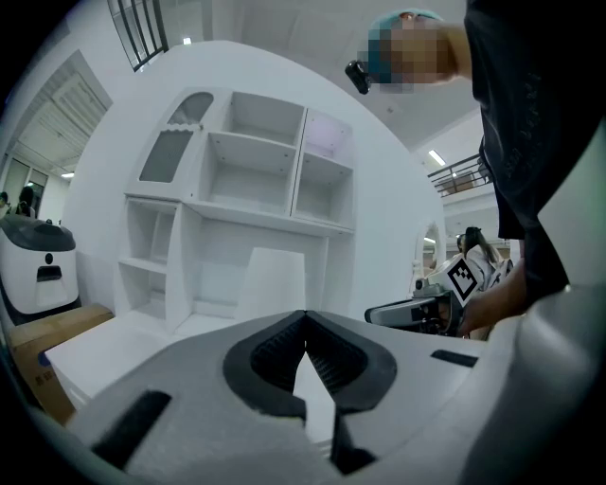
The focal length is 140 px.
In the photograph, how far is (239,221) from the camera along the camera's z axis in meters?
0.633

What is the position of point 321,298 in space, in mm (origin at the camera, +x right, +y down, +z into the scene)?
(100, 329, 780)

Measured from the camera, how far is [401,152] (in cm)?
123.3

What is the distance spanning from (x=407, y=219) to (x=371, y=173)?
53.2 cm

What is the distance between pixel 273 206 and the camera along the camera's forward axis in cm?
73.7

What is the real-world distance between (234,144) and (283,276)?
619 mm

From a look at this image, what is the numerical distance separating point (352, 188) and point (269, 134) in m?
0.621

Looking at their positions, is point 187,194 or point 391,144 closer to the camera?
point 187,194

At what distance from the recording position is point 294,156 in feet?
1.804

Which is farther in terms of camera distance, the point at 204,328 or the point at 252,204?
the point at 252,204

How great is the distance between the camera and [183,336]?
36.6 cm

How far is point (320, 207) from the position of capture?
0.820 metres

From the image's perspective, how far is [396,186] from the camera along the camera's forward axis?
3.633 feet

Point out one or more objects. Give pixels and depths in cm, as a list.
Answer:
- shade [269,278]: 23.9 cm

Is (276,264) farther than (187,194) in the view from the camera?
No

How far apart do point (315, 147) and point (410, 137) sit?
5.517 meters

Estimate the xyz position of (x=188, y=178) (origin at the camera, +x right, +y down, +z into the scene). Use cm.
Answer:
(-41.5, -22.7, 41.2)

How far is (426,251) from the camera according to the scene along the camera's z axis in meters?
1.224
